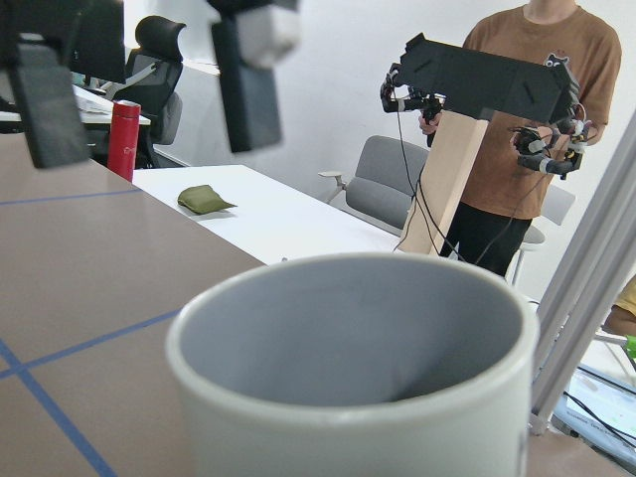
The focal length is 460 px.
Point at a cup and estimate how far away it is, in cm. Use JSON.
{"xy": [365, 365], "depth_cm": 13.8}
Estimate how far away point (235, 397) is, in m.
0.078
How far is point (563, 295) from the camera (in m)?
0.493
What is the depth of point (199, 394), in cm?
8.1
